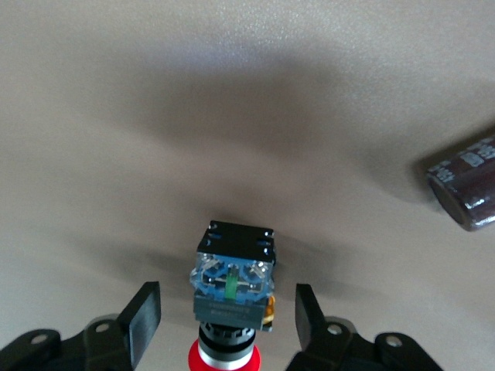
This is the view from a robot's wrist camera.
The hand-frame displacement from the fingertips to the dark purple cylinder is 9.0cm right, 6.8cm up and 4.6cm back.
